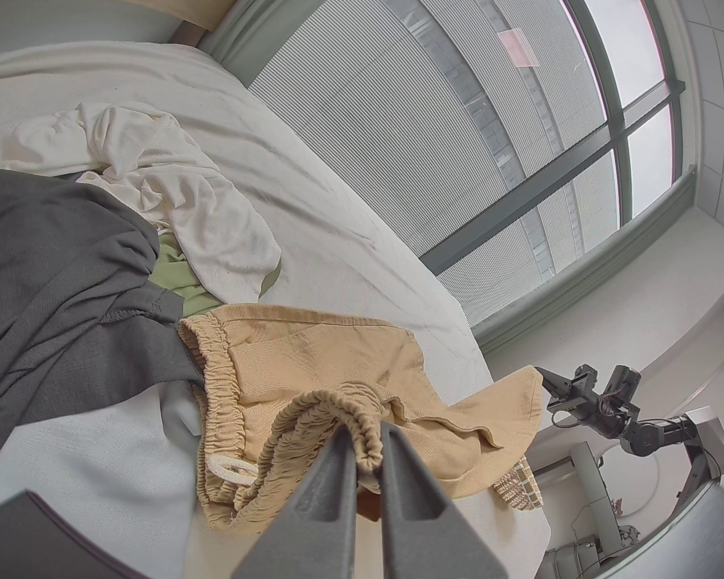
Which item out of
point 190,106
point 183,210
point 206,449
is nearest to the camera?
point 206,449

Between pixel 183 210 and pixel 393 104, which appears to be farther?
pixel 393 104

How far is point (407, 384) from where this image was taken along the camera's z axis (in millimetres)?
423

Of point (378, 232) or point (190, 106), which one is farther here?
point (378, 232)

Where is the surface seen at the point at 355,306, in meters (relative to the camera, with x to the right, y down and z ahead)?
(-0.011, 0.030, 0.451)

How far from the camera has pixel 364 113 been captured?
0.981 m

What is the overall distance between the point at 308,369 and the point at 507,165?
1529mm

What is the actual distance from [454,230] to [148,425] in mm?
1593

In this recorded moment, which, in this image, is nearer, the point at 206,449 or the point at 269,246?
the point at 206,449

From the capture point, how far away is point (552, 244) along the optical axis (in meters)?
1.448

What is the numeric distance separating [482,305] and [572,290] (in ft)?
2.507

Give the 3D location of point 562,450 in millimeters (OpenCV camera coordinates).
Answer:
(1812, 1431, 1578)

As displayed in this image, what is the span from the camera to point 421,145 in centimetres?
111.0

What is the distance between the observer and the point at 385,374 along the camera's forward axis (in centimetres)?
37.2

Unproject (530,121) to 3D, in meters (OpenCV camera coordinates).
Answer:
(0.919, -0.924, 1.032)

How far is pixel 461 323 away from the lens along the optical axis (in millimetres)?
1240

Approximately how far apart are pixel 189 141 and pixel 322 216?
13.89 inches

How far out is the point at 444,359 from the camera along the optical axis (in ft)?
2.250

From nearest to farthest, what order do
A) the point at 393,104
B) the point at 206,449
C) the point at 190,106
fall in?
1. the point at 206,449
2. the point at 190,106
3. the point at 393,104

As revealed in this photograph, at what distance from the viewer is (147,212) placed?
6.86 inches

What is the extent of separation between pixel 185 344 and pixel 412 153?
1.270 meters

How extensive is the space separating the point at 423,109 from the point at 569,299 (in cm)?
173.4

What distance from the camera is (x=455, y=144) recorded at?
111.8 cm
